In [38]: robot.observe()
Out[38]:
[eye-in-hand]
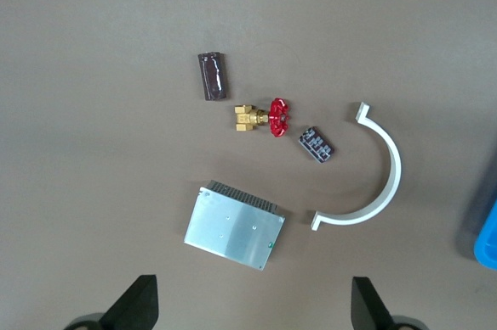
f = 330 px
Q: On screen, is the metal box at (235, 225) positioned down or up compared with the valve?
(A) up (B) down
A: (B) down
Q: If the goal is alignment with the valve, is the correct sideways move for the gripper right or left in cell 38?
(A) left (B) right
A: (A) left
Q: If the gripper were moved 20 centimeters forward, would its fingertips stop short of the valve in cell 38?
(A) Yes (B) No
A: (A) Yes
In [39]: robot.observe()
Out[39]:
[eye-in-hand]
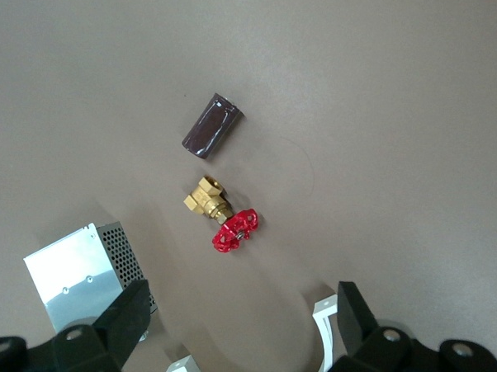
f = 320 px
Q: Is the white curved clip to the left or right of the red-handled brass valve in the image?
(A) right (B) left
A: (A) right
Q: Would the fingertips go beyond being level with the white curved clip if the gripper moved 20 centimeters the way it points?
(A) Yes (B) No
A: (A) Yes
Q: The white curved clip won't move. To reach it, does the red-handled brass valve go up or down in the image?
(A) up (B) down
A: (B) down
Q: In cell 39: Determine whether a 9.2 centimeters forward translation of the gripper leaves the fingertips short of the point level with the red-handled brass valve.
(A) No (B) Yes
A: (B) Yes
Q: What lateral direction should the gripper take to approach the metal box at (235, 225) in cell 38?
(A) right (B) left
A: (B) left
